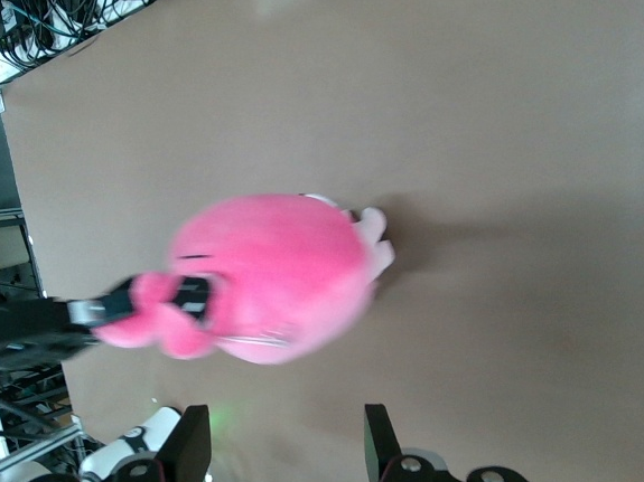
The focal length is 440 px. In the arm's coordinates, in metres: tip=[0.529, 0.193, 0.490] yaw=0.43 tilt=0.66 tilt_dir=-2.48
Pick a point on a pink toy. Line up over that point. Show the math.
Pink toy: pixel (290, 266)
Where the gripper would land: (538, 231)
Offset right in the picture ≈ -0.100 m
Offset up in the picture ≈ 0.019 m, after correcting for the viewing angle (in raw pixels, the point is below the landing spot)
Picture right, in the arm's axes = (cos(yaw), sin(yaw)) = (cos(0.43), sin(0.43)) = (0.909, 0.417)
Picture up, in the arm's axes = (-sin(yaw), cos(yaw)) = (-0.417, 0.909)
Move = offset right × picture right + offset up × picture up = -0.100 × (0.909, 0.417) + 0.019 × (-0.417, 0.909) = (-0.099, -0.024) m
Goal = tip + move = (0.529, 0.193) + (-0.099, -0.024) = (0.430, 0.169) m
Length of the move = √((-0.099)² + (-0.024)²) = 0.102 m
Lined up before the move (within 0.02 m)? 0.102 ≥ 0.02, so no
